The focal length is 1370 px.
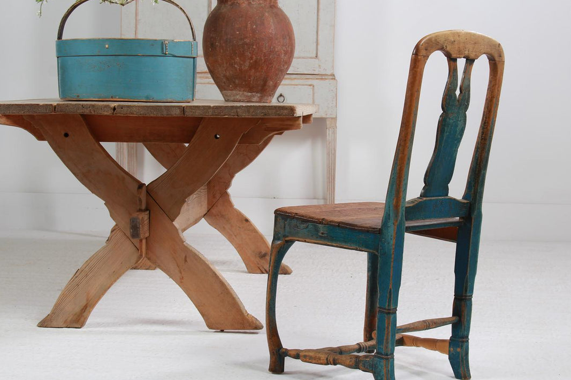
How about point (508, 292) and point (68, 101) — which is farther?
point (508, 292)

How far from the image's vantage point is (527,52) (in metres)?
7.24

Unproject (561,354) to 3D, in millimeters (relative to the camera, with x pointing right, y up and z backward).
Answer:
(775, -463, -3849)

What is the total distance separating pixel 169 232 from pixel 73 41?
641 mm

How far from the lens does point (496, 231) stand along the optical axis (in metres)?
7.43

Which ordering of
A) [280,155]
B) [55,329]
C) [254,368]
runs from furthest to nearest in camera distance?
[280,155] > [55,329] > [254,368]

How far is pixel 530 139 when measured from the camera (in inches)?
289

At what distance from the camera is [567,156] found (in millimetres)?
7330

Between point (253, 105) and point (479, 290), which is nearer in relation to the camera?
point (253, 105)

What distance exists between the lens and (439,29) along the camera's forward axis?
7277 mm

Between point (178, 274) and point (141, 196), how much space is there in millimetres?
266

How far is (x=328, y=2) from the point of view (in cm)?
671

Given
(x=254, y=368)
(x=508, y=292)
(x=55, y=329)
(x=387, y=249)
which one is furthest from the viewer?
(x=508, y=292)

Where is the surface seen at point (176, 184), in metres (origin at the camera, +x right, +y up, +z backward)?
(-0.33, 0.02, -4.12)

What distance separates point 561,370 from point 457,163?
3.87m

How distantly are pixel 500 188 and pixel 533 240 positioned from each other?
1.09 ft

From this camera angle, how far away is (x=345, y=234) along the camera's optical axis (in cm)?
311

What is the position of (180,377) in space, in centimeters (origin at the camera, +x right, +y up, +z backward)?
(-26, -47, -341)

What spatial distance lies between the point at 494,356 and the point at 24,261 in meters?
2.74

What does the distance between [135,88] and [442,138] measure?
50.0 inches

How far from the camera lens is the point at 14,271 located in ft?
18.2

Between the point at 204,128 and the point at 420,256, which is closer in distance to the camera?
the point at 204,128

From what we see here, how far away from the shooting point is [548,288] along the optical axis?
208 inches
